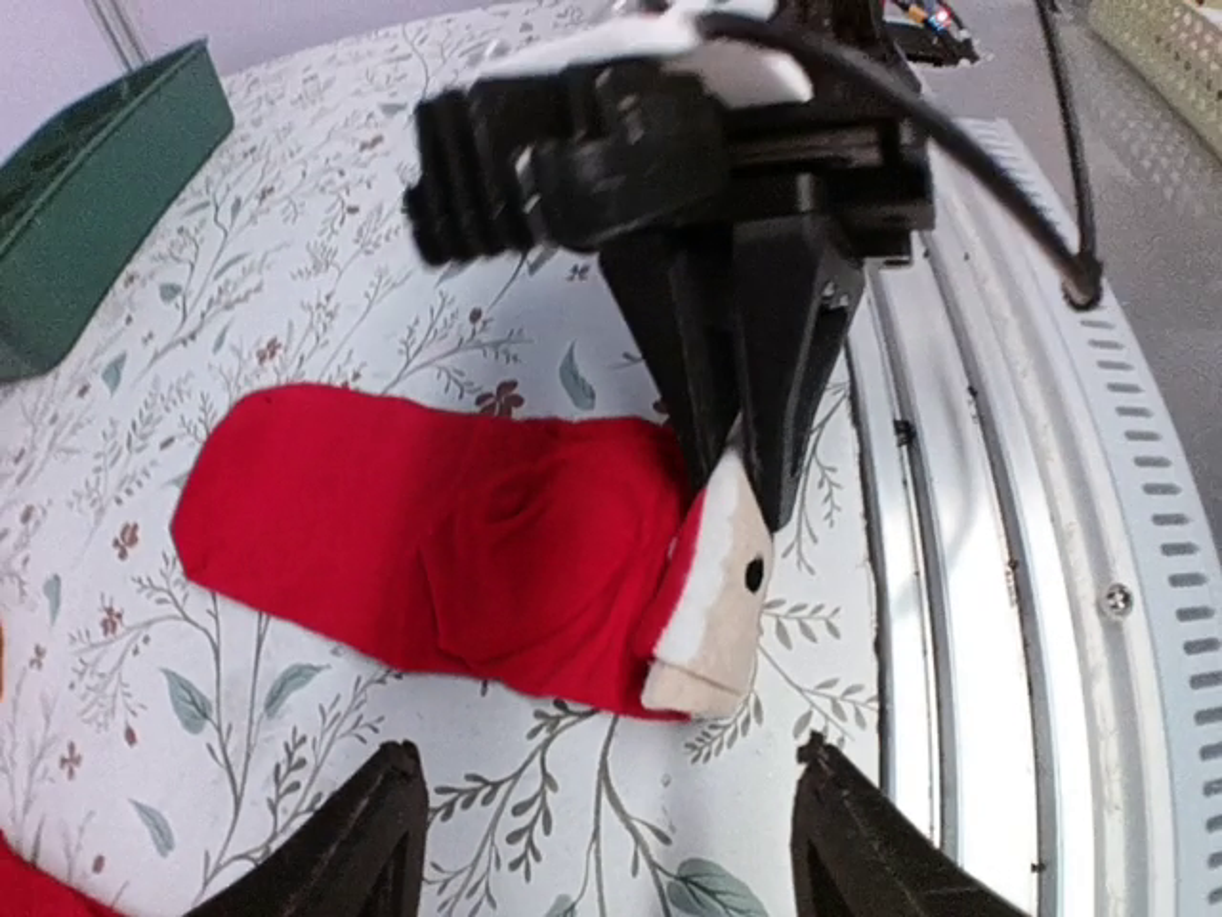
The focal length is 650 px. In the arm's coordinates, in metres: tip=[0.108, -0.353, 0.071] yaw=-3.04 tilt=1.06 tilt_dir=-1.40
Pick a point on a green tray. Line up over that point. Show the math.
Green tray: at (96, 191)
Spot straight below the gripper: (641, 804)
Error right in the image ~ -0.329 m
Error up in the image ~ 0.297 m
Image right, in the arm's axes = (cos(yaw), sin(yaw)) = (cos(-3.04), sin(-3.04)) = (-0.995, -0.101)
Image up, in the arm's axes = (-sin(yaw), cos(yaw)) = (0.101, -0.995)
Move = error right * image right + error up * image up = -0.329 * (-0.995, -0.101) + 0.297 * (0.101, -0.995) = (0.357, -0.262) m
New position = tip + move = (0.108, -0.353) + (0.357, -0.262) = (0.465, -0.615) m
Length of the move = sqrt(0.357**2 + (-0.262)**2) = 0.443 m
Already lined up (within 0.02 m)? 0.443 >= 0.02, so no
